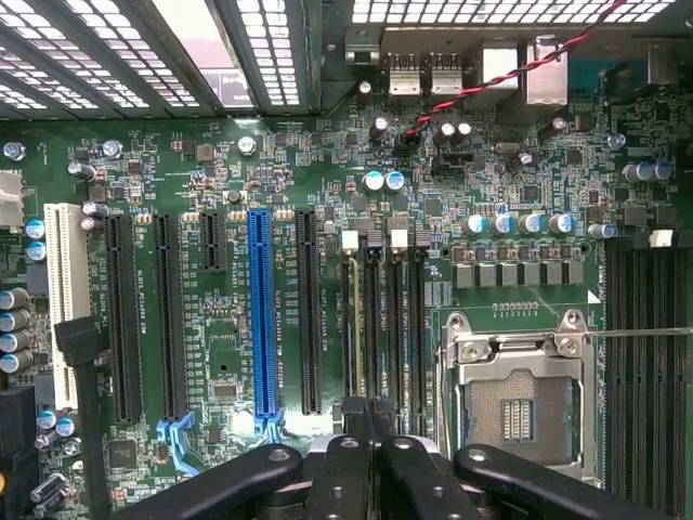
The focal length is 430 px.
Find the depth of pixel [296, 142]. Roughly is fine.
The camera is 19 centimetres from pixel [296, 142].
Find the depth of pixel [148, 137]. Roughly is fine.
The camera is 19 centimetres from pixel [148, 137].
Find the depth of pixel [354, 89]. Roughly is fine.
The camera is 19 centimetres from pixel [354, 89].
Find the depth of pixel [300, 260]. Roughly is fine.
The camera is 19 centimetres from pixel [300, 260].
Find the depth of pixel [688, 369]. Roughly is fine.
The camera is 20 centimetres from pixel [688, 369].
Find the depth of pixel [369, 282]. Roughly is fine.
The camera is 19 centimetres from pixel [369, 282].
